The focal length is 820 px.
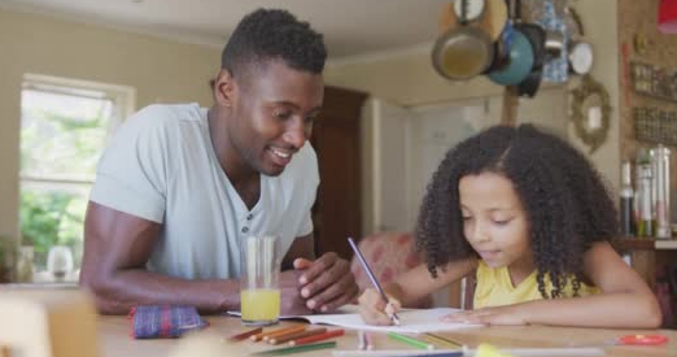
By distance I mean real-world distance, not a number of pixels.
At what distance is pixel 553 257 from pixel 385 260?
48.1 inches

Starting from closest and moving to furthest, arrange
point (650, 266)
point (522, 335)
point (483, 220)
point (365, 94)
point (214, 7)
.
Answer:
point (522, 335) → point (483, 220) → point (650, 266) → point (214, 7) → point (365, 94)

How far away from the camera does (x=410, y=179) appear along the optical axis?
25.9 feet

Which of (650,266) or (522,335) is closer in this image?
(522,335)

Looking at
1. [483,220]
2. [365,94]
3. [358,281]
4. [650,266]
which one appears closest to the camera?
[483,220]

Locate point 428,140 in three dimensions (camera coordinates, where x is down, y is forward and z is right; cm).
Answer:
(-37, 798, 88)

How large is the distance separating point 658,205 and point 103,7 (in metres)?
4.18

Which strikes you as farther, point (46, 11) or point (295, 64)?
point (46, 11)

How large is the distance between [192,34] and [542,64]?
347 cm

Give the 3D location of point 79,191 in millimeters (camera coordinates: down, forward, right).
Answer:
(103, 6555, -2058)

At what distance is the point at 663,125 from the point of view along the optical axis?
4974mm

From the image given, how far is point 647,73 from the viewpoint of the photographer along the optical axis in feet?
15.9

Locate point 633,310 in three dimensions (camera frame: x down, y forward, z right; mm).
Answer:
(206, 1271, 458)

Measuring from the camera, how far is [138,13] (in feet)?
20.8

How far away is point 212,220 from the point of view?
1633mm

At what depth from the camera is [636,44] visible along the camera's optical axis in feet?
15.7

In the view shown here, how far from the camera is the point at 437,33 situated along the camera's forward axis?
277 inches

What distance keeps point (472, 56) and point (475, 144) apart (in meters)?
3.02

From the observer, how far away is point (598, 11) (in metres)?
4.79

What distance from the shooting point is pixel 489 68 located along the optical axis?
461cm

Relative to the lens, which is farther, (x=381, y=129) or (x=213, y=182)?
(x=381, y=129)

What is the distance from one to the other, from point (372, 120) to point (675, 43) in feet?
8.75

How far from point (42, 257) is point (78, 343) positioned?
20.9ft
